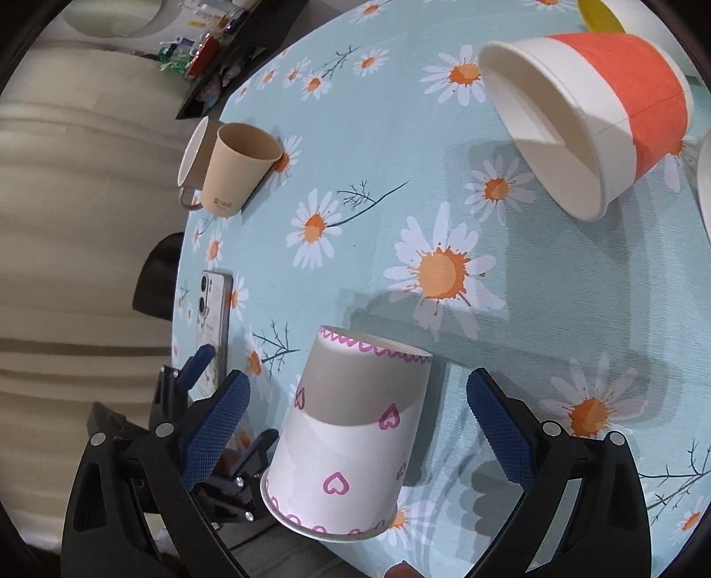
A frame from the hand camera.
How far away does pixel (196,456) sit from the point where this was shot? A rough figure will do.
0.06 m

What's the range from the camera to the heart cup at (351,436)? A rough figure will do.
0.09 m

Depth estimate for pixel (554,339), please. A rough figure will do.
0.09 m

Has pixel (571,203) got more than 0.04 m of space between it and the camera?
Yep

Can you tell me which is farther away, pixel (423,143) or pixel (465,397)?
Pixel (423,143)

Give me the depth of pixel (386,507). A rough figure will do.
0.10 m

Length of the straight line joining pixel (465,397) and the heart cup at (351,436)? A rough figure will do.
0.06 m

